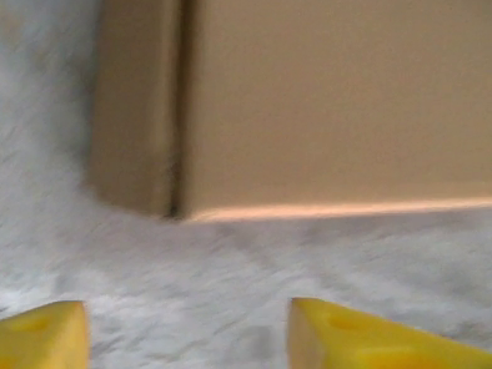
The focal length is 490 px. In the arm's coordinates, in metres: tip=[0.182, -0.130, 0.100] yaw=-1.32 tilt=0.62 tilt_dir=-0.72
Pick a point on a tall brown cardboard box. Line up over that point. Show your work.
Tall brown cardboard box: pixel (337, 18)
Going straight down, the gripper lands at: (50, 216)
Offset right in the picture ≈ 0.075 m
Offset up in the picture ≈ 0.067 m
Picture right, in the arm's axes = (cos(yaw), sin(yaw)) = (cos(-1.32), sin(-1.32)) = (0.248, -0.969)
Picture up, in the arm's axes = (-sin(yaw), cos(yaw)) = (0.969, 0.248)
Move = offset right × picture right + offset up × picture up = 0.075 × (0.248, -0.969) + 0.067 × (0.969, 0.248) = (0.084, -0.056) m
Target = tip + move = (0.182, -0.130) + (0.084, -0.056) = (0.266, -0.186) m
Length of the move = √(0.084² + (-0.056)²) = 0.101 m
Already lined up (within 0.02 m)? 0.101 ≥ 0.02, so no
